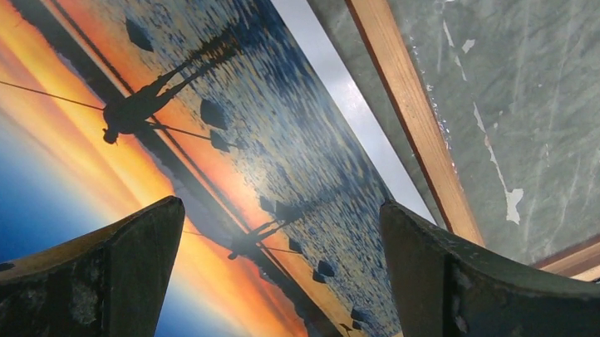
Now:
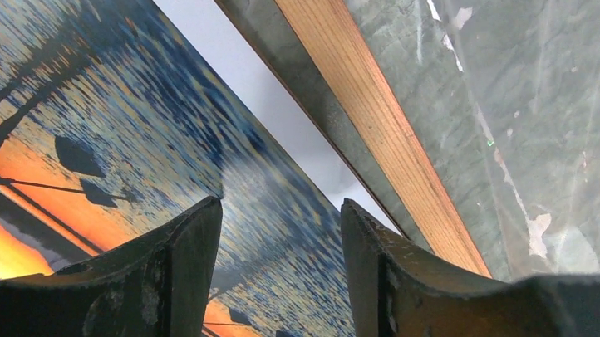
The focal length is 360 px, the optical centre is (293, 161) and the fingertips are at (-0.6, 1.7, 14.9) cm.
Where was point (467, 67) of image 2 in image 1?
[469, 78]
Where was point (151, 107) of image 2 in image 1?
[267, 85]
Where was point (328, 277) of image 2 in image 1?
[362, 220]
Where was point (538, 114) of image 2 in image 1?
[515, 114]
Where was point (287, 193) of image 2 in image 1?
[343, 152]
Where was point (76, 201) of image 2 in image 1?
[203, 145]
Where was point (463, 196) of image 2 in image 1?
[461, 169]
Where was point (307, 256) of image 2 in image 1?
[350, 201]
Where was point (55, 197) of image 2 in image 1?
[191, 141]
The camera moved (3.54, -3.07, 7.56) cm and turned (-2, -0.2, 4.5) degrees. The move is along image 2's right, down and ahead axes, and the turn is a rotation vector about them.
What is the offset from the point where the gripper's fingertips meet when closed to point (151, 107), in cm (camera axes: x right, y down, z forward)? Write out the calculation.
In image 1: (267, 85)
Lens distortion: small
Corrected for the turn = (267, 85) rotated by (2, 0.2, -4.5) degrees = (262, 74)
Disparity in x = 262 - 151 = 111 px
Pixels from centre = 262 - 293 = -31 px
Depth = (focal length * move right - pixels from centre * move ahead) / disparity = (360 * 3.54 - (-31) * 7.56) / 111 = (1274.4 - (-234.36)) / 111 = 1508.76 / 111 = 13.6 cm
Right of the camera = (x - centre x) * depth / focal length = (151 - 293) * 13.6 / 360 = -5.4 cm
Down from the camera = (y - centre y) * depth / focal length = (107 - 161) * 13.6 / 360 = -2.0 cm
Offset = (right, down, depth) - fingertips = (-5.4, -2.0, 13.6) - (-0.6, 1.7, 14.9) = (-4.8, -3.7, -1.3) cm
Between the fingers? no
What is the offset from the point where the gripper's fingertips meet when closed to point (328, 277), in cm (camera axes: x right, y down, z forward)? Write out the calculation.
In image 1: (362, 220)
Lens distortion: small
Corrected for the turn = (362, 220) rotated by (2, 0.2, -4.5) degrees = (367, 202)
Disparity in y = 202 - 277 = -75 px
Pixels from centre = 202 - 161 = 41 px
Depth = (focal length * move down - pixels from centre * move ahead) / disparity = (360 * (-3.07) - 41 * 7.56) / (-75) = (-1105.2 - 309.96) / (-75) = -1415.16 / (-75) = 18.9 cm
Right of the camera = (x - centre x) * depth / focal length = (328 - 293) * 18.9 / 360 = 1.8 cm
Down from the camera = (y - centre y) * depth / focal length = (277 - 161) * 18.9 / 360 = 6.1 cm
Offset = (right, down, depth) - fingertips = (1.8, 6.1, 18.9) - (-0.6, 1.7, 14.9) = (2.4, 4.4, 4.0) cm
Between the fingers? no
